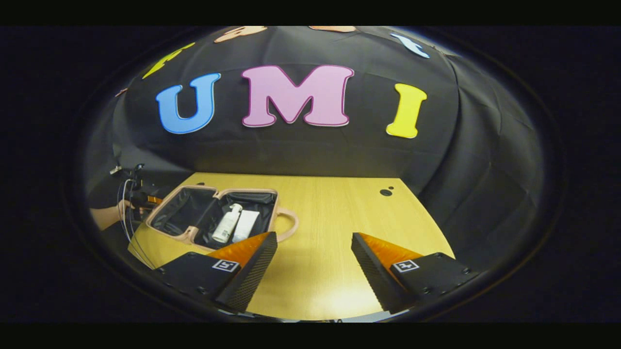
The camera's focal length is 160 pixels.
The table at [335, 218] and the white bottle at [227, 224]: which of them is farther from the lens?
the table
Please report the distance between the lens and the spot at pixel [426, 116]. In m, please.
about 0.473 m
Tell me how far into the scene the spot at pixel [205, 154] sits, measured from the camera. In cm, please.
about 56.5 cm
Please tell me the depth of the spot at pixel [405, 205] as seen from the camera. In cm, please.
about 53.5 cm
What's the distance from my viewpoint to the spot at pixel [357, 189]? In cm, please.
about 61.8 cm
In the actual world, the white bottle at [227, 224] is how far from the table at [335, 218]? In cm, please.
about 34.2 cm
